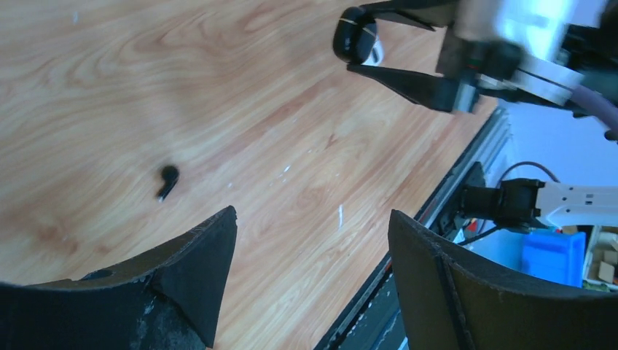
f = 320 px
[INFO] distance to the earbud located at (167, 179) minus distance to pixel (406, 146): -23.2 centimetres.
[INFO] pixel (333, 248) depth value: 40.8 centimetres.
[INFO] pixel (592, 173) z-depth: 73.1 centimetres.
